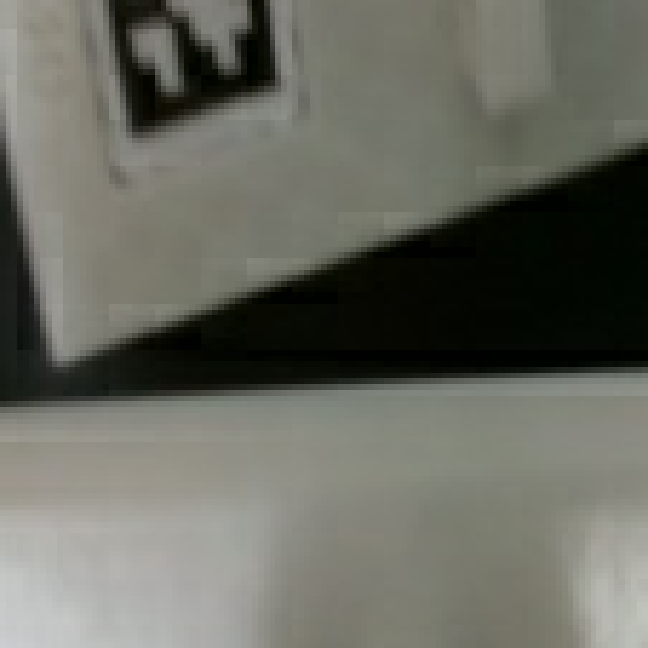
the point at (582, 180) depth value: 13 centimetres
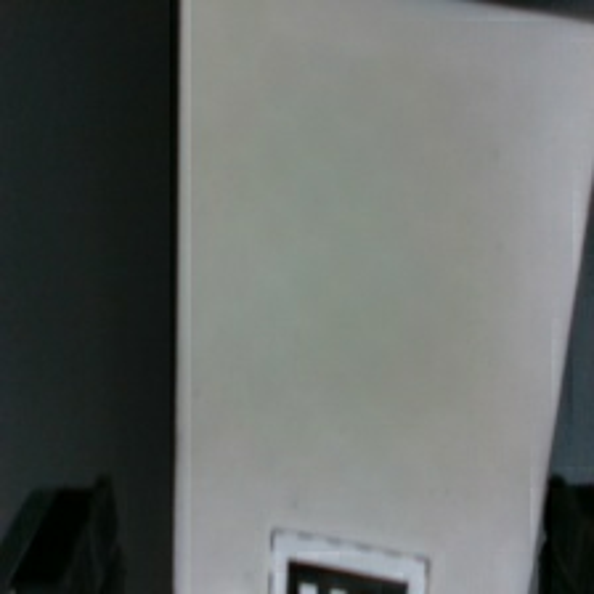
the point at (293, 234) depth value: 6 centimetres
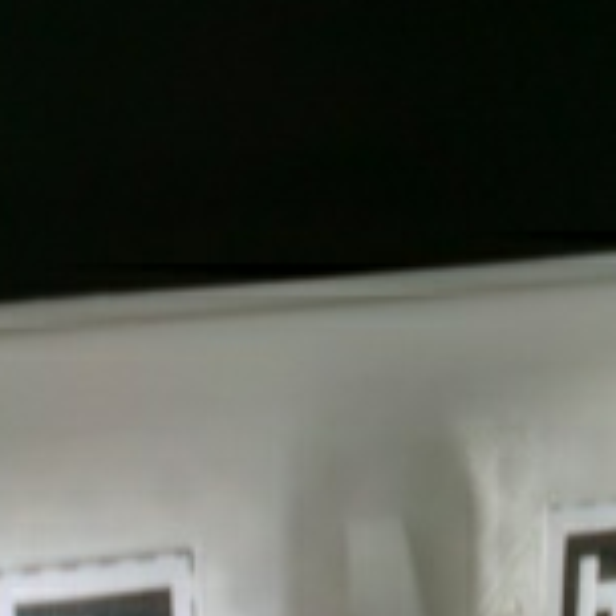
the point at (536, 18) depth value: 10 centimetres
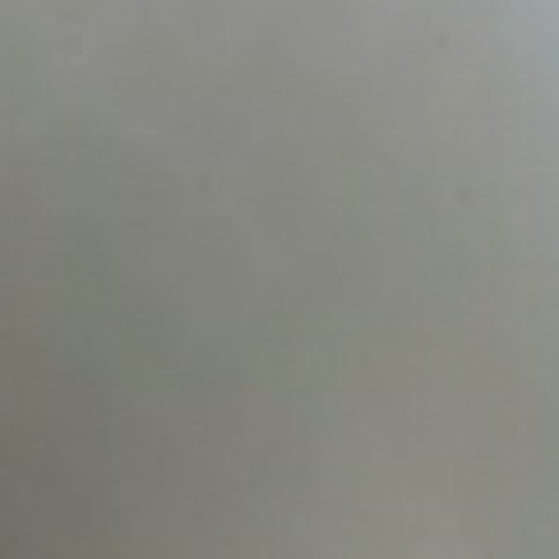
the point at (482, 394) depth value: 7 centimetres
